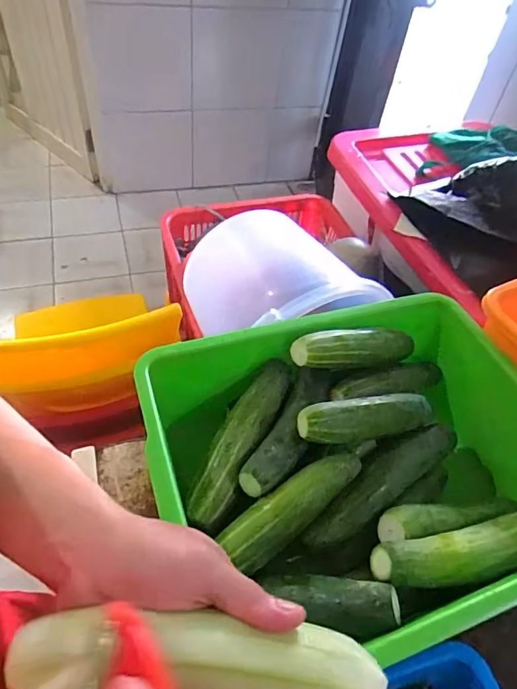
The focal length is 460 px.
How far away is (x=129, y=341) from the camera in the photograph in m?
0.680

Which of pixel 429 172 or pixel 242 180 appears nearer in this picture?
pixel 429 172

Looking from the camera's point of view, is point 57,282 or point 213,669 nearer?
point 213,669

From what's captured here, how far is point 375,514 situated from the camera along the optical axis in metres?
0.441

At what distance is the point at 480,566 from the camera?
1.278 feet

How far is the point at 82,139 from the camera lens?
217.2 centimetres

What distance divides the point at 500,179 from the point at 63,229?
5.716ft

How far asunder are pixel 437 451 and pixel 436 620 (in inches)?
7.06

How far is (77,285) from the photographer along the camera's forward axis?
1.851 metres

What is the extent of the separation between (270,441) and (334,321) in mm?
158

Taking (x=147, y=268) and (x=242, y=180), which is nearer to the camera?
(x=147, y=268)

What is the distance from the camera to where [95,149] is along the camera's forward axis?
213.2 centimetres

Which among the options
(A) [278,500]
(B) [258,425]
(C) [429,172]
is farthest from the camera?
(C) [429,172]

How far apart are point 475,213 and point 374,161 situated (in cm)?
30.3

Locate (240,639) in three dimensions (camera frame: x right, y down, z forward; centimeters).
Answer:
(-0.9, 14.4, 22.6)

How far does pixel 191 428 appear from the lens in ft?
1.803

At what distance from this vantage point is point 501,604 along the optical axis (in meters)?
0.356

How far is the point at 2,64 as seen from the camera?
2.240 meters

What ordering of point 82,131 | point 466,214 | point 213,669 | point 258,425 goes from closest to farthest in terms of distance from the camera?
point 213,669, point 258,425, point 466,214, point 82,131

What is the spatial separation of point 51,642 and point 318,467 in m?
0.275

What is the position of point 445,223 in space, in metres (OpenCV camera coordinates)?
(0.358, -0.232, 0.886)

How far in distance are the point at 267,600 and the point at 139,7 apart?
2.006 m

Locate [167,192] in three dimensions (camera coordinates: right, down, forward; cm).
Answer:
(-46.7, -78.3, 238.5)
